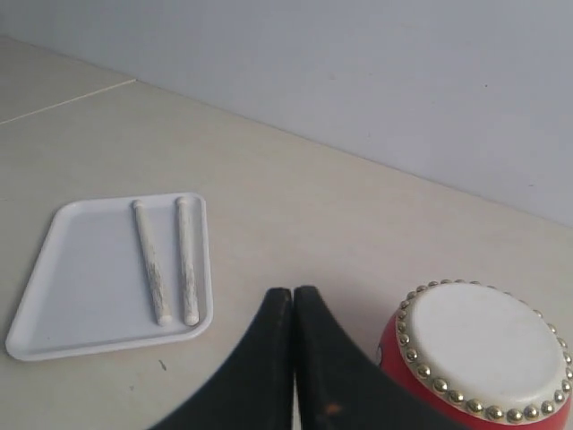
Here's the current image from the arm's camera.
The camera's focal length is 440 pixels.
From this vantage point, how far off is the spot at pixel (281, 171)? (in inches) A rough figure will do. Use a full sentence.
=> From where the picture was taken, the spot at pixel (281, 171) is about 27 inches away.
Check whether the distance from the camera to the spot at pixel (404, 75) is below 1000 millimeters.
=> yes
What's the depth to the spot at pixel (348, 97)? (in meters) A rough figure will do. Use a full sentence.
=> From the lens, the spot at pixel (348, 97) is about 0.68 meters away.
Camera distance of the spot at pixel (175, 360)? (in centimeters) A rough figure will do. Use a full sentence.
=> The distance between the lens and the spot at pixel (175, 360) is 42 centimeters.
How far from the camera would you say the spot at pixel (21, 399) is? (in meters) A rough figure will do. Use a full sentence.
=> The estimated depth of the spot at pixel (21, 399) from the camera is 0.38 meters.
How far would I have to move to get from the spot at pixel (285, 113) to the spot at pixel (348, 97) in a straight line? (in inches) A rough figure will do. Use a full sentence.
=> Measured point to point, the spot at pixel (285, 113) and the spot at pixel (348, 97) are 5 inches apart.
